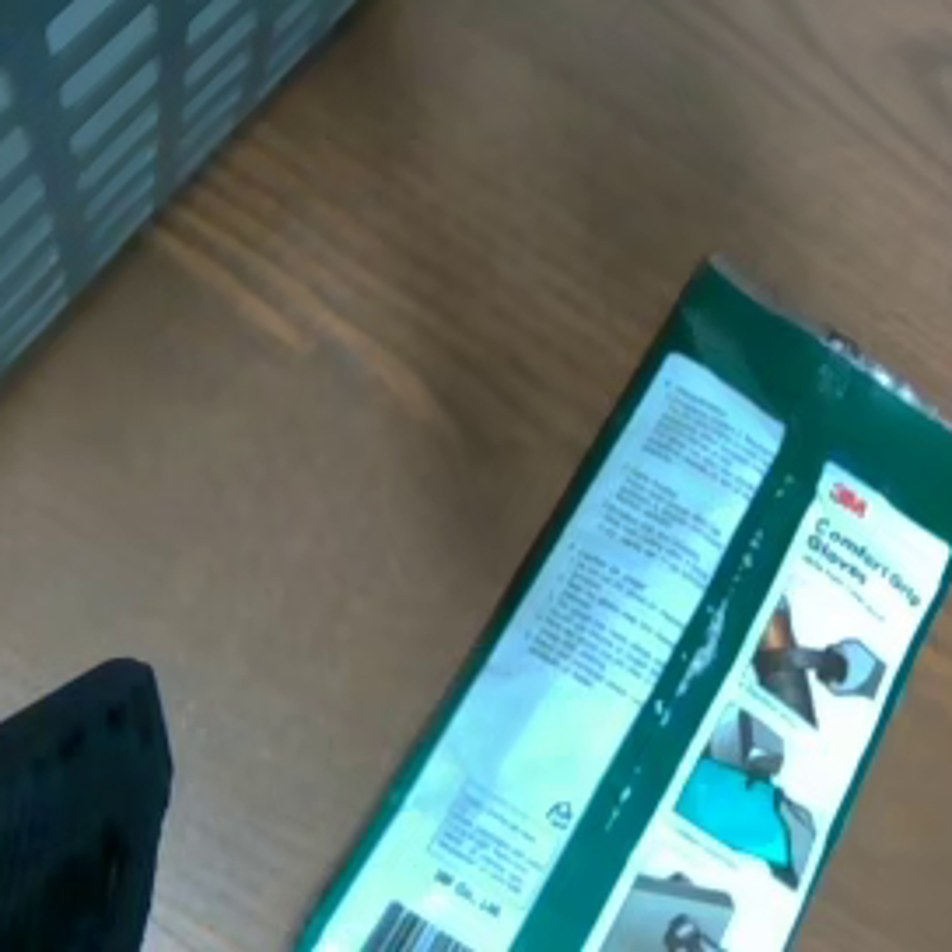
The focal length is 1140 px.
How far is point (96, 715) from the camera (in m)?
0.09
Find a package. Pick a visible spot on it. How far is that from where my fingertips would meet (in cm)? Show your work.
Where the fingertips would meet: pixel (601, 726), depth ≈ 9.5 cm
Package: pixel (617, 806), depth ≈ 35.4 cm
Forward = object depth − fingertip depth = 35.4 − 9.5 = 25.9 cm
Right of the fingertips ≈ 0.2 cm
Down from the fingertips ≈ 11.7 cm
Total distance = √(forward² + right² + down²) = √(25.9² + 0.2² + 11.7²) = 28.4 cm
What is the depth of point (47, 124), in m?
0.22
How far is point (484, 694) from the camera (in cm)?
35.7
